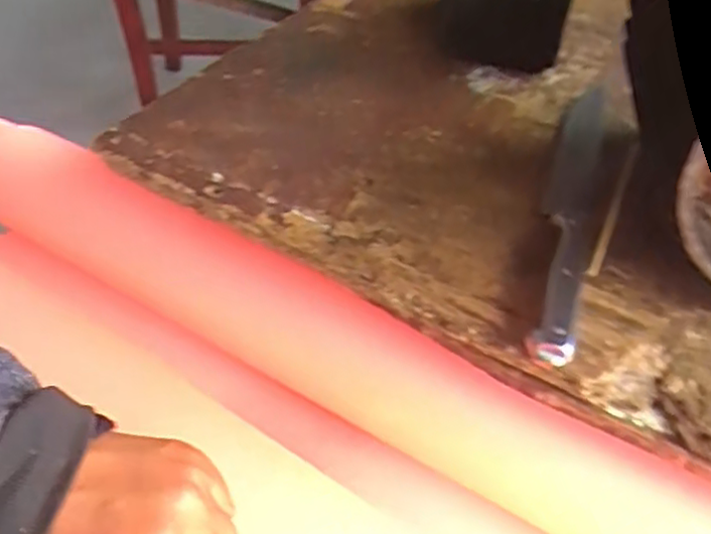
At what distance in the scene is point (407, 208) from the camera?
443 millimetres

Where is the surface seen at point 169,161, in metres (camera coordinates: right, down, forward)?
(-0.129, -0.073, 0.481)

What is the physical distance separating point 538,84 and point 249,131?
232 mm

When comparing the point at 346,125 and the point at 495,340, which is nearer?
the point at 495,340

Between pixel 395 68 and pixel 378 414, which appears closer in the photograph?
pixel 378 414

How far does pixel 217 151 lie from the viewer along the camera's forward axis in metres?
0.488

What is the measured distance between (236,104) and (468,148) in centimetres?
18.7

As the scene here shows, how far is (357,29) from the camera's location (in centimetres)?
60.4

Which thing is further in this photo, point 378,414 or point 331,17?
point 331,17

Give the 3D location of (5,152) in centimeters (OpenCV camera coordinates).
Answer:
(-35.5, -11.6, 70.5)

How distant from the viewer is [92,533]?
0.282 metres

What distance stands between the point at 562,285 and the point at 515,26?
0.320 m

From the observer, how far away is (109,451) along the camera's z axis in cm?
31.5

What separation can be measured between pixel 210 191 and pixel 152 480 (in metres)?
0.213

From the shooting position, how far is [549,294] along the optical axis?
37.6 cm

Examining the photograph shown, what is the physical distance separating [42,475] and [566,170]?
1.196 ft

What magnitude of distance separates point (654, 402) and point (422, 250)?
5.92 inches

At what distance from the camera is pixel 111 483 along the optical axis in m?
0.300

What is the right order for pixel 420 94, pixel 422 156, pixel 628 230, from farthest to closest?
pixel 420 94 > pixel 422 156 > pixel 628 230

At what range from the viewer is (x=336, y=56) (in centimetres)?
57.3

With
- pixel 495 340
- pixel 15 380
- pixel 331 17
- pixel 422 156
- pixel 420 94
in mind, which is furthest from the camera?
pixel 331 17

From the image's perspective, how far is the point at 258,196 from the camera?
0.452 m

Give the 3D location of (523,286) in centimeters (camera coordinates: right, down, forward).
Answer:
(9.5, 1.1, 39.2)
